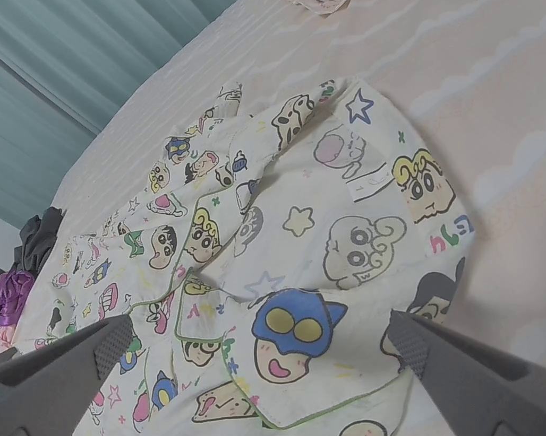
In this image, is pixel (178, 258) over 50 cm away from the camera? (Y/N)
N.
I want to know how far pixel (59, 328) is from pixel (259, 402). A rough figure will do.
It comes to 38 cm.
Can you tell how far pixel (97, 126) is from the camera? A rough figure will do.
Estimated at 152 cm.
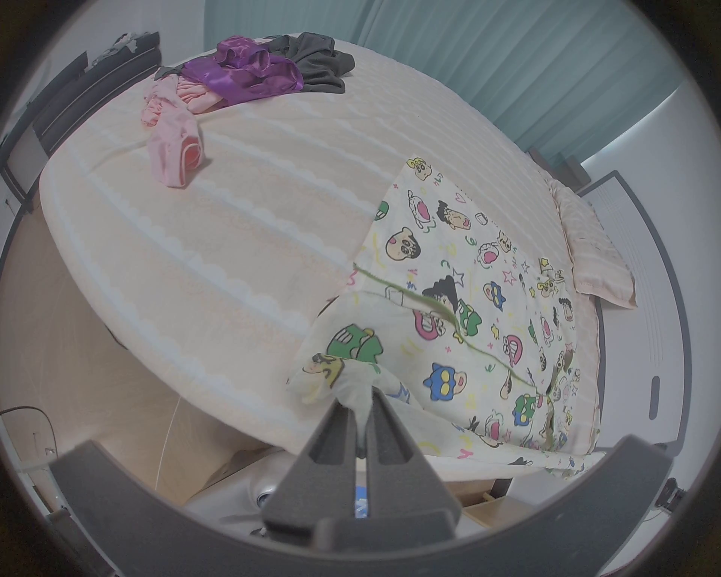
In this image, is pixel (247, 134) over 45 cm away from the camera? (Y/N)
N.
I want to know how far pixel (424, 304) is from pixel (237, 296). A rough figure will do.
It comes to 18 cm.
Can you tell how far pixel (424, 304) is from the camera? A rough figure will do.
Estimated at 20 cm.
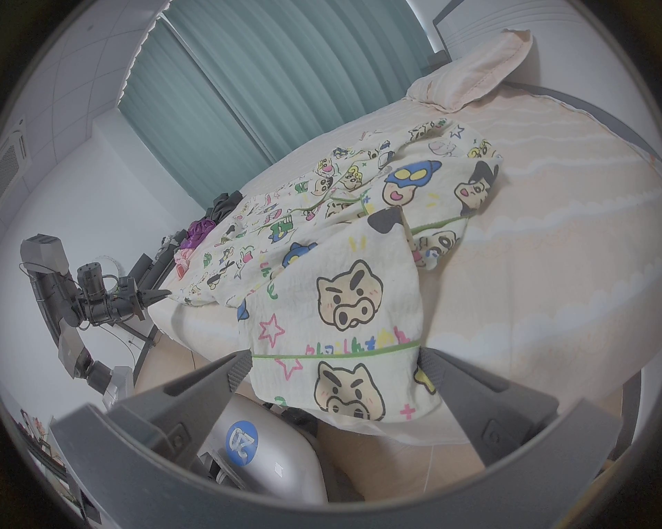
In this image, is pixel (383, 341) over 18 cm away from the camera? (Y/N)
N.
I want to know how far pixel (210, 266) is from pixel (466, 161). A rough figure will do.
It comes to 48 cm.
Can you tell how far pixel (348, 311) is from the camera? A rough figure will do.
Estimated at 11 cm.
